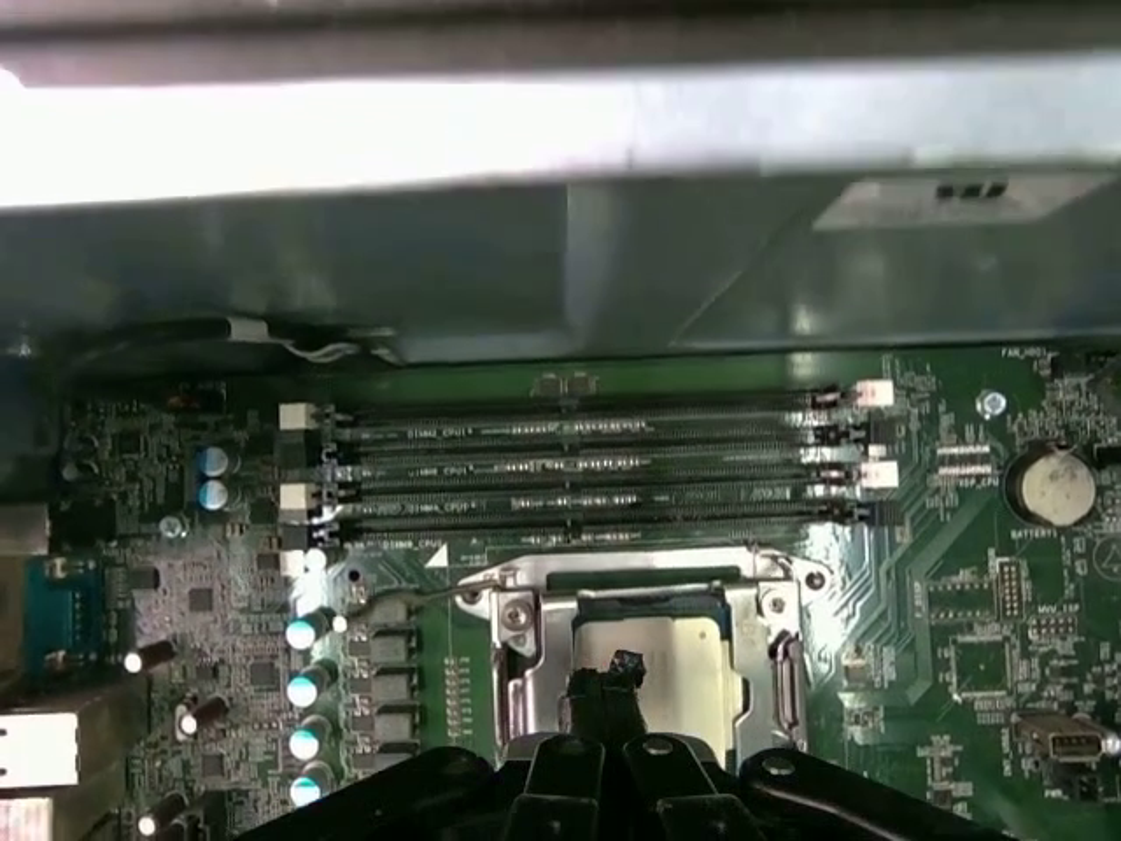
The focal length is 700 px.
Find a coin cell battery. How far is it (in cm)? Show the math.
Position in the image: (1050, 482)
Edge pixels: (1046, 526), (1055, 443)
Size in the image = √((1055 - 1046)² + (526 - 443)²) = 83 px
Actual size ≈ 2.3 cm
Depth = focal length · actual size / size in the image = 700 · 2.3 / 83 = 19.4 cm
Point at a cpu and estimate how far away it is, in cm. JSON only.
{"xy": [692, 666], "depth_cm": 18.4}
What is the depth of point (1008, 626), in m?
0.192
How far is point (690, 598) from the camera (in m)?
0.189
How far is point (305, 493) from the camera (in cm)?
17.6
